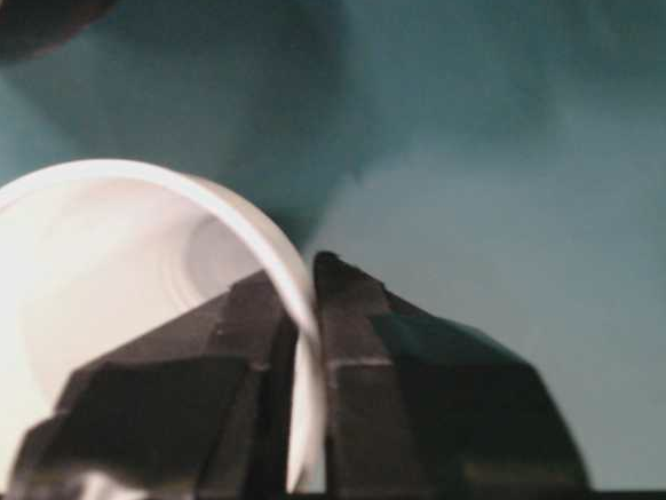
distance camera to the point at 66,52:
18.3 cm
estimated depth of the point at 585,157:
18.1 cm
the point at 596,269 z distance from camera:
19.1 cm
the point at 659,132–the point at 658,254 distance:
3.3 cm
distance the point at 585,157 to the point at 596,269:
3.1 cm
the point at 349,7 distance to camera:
17.3 cm
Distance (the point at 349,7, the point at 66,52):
7.3 cm
